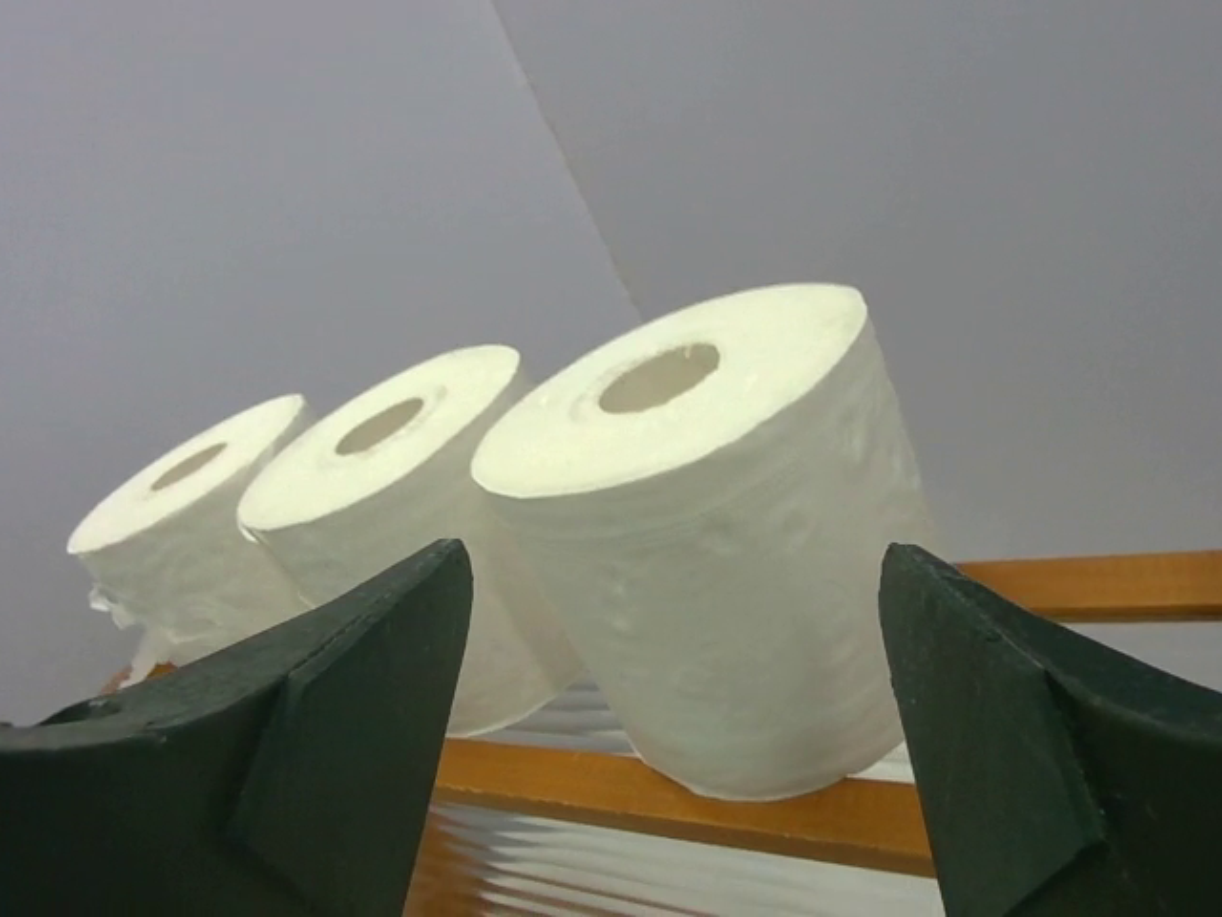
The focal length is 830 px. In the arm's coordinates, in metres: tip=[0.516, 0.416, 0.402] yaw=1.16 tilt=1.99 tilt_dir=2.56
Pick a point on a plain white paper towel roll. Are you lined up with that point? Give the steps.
Plain white paper towel roll: at (193, 583)
Going straight down, the gripper lands at: (674, 558)
Offset right in the image ≈ -0.222 m
Offset up in the image ≈ 0.154 m, ignoring height (the point only appears below the landing spot because of the viewpoint)
Image right, in the arm's axes = (cos(yaw), sin(yaw)) = (cos(1.16), sin(1.16)) = (0.399, 0.917)
Image up, in the arm's axes = (-sin(yaw), cos(yaw)) = (-0.917, 0.399)
Move = offset right · image right + offset up · image up = -0.222 · (0.399, 0.917) + 0.154 · (-0.917, 0.399) = (-0.230, -0.142) m
Goal = tip + move = (0.516, 0.416) + (-0.230, -0.142) = (0.286, 0.274) m
Length of the move = √((-0.230)² + (-0.142)²) = 0.270 m
Lined up (within 0.02 m)? 0.270 ≥ 0.02, so no
